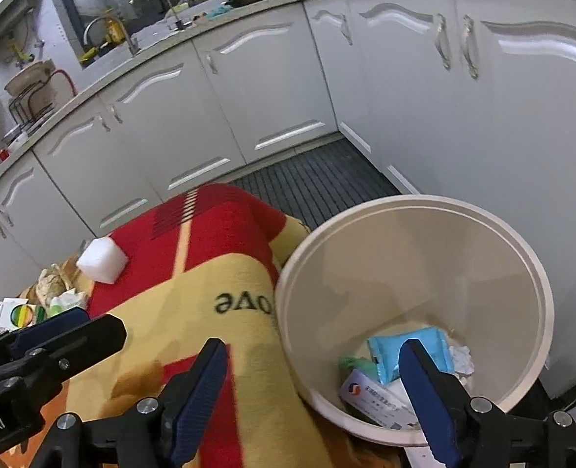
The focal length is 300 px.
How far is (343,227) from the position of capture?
1.125 feet

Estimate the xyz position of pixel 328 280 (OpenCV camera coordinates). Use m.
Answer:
(0.048, 0.055, 0.355)

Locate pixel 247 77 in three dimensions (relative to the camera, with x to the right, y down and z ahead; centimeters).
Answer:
(-17.7, -66.5, 115.4)

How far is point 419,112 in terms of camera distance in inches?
23.96

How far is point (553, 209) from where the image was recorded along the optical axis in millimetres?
306

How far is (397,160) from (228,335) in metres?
0.81

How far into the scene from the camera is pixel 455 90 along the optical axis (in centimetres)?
44.0

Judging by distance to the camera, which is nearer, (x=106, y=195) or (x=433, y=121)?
(x=433, y=121)

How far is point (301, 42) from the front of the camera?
1094 millimetres

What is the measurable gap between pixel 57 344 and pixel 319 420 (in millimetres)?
189

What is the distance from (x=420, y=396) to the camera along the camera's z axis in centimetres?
8.3

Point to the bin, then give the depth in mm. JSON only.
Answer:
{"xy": [537, 272], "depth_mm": 208}

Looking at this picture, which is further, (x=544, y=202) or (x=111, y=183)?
(x=111, y=183)

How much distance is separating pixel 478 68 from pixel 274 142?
3.563ft

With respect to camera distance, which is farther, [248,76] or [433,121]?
[248,76]

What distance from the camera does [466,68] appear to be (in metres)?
0.38

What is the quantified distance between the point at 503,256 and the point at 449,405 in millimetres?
270

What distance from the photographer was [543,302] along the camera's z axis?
190 millimetres
